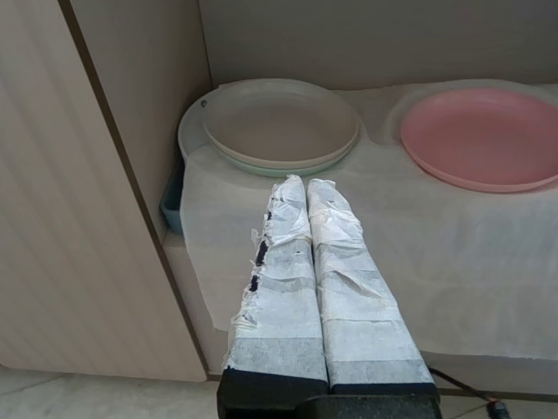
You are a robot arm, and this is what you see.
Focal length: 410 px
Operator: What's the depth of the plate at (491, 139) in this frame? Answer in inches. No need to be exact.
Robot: 20
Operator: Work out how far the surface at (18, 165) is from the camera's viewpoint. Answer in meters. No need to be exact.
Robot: 0.37
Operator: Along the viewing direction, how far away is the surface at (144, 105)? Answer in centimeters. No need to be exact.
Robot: 41
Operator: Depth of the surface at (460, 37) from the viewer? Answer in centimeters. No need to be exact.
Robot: 61
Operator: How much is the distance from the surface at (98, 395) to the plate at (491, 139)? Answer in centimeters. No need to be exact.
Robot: 79
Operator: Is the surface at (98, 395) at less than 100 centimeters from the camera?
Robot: yes
